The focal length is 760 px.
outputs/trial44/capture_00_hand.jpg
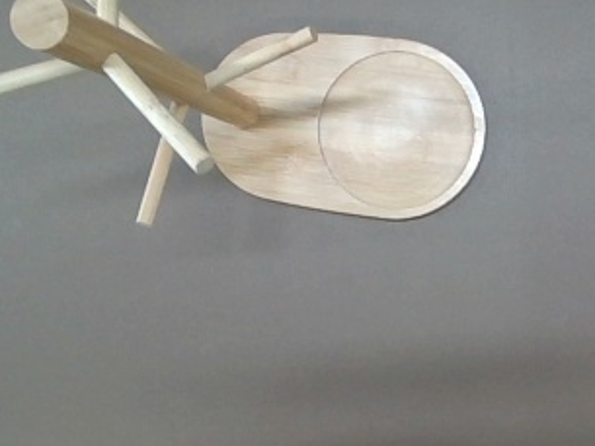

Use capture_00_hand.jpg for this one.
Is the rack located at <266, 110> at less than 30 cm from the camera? No
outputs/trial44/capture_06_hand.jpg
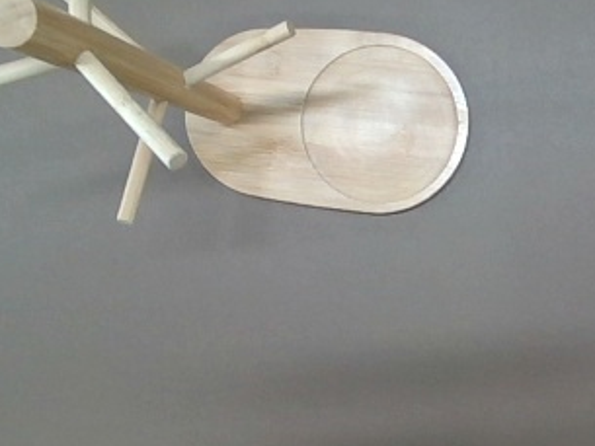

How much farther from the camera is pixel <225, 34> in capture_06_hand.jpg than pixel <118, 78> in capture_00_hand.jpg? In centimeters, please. 24.7
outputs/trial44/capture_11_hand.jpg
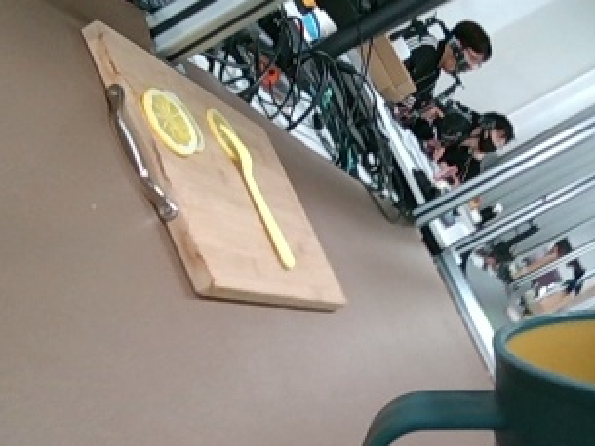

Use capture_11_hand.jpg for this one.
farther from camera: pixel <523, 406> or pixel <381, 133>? pixel <381, 133>
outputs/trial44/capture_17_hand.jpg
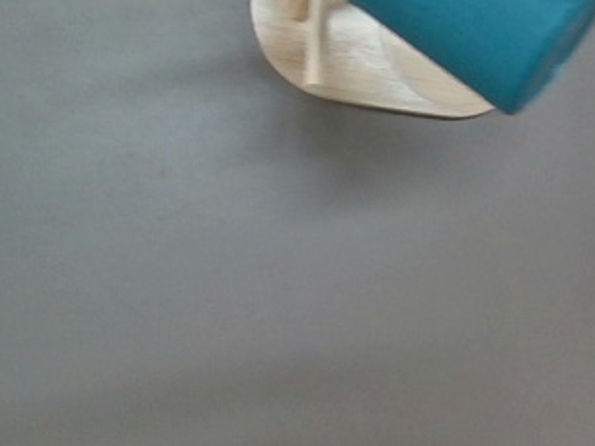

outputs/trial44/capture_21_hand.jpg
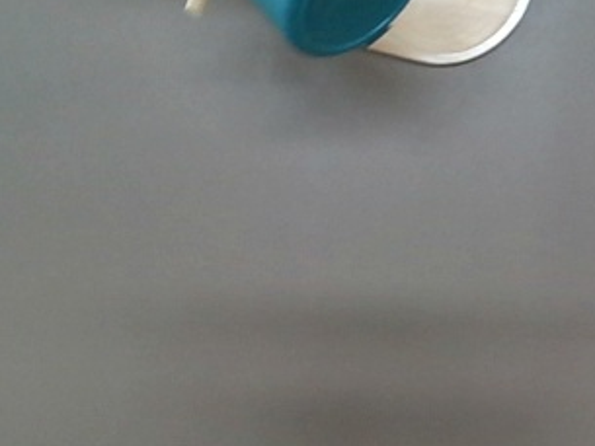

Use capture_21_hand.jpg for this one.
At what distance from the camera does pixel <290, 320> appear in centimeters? 61.1
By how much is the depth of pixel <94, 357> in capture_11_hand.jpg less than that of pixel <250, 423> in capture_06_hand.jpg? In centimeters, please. 19.2
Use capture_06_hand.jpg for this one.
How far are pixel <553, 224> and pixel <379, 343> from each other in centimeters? 16.4
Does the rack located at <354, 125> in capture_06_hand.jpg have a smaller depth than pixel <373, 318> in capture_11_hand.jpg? Yes
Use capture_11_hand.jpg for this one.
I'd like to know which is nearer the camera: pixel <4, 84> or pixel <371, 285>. pixel <4, 84>
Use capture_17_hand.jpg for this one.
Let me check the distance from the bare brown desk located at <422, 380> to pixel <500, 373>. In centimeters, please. 6.6
